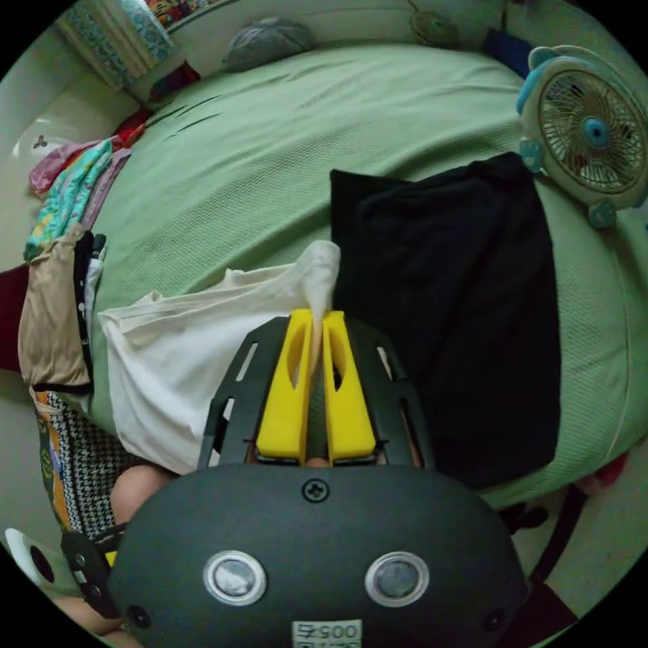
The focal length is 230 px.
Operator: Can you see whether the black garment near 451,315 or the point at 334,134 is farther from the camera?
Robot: point at 334,134
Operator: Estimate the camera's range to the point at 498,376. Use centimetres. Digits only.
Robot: 19.7
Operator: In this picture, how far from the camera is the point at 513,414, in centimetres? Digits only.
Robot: 18.7
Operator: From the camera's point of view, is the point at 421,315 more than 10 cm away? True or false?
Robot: true
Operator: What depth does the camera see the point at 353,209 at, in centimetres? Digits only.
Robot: 25.6
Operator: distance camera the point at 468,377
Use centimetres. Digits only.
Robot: 20.5
